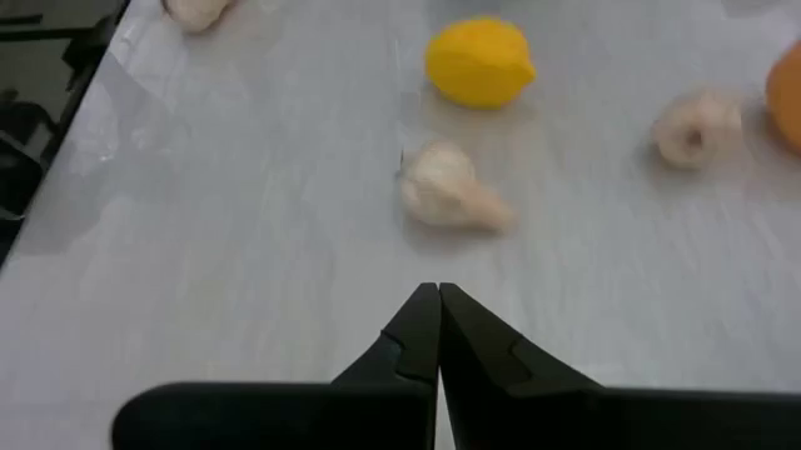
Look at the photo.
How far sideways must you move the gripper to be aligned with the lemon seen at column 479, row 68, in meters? right: 0.034
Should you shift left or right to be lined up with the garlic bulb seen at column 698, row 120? right
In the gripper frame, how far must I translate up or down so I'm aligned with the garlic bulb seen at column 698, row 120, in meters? up: 0.034
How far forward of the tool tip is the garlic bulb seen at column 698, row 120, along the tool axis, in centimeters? 12.1
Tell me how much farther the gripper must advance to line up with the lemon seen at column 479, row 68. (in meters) 0.161
